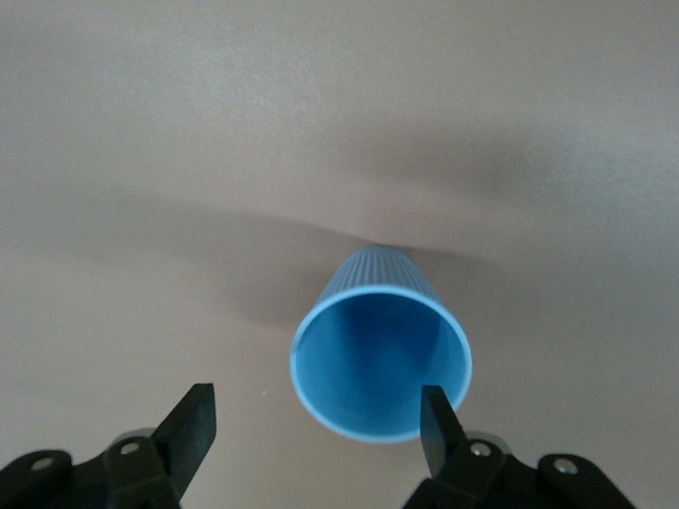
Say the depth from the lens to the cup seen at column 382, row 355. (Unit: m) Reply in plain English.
In camera coordinates, the cup seen at column 382, row 355 has a depth of 0.266 metres.

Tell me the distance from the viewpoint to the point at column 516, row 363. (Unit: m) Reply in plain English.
Relative to the camera, the point at column 516, row 363 sits at a depth of 0.302 metres.

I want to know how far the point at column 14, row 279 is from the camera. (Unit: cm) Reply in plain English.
The point at column 14, row 279 has a depth from the camera of 30.5 centimetres.

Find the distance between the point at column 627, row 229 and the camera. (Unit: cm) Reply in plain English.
The z-distance from the camera to the point at column 627, row 229 is 26.5 centimetres.

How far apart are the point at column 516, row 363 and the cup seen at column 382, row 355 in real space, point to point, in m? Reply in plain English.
The Euclidean distance from the point at column 516, row 363 to the cup seen at column 382, row 355 measures 0.109 metres.

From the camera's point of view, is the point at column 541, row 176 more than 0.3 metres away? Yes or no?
no

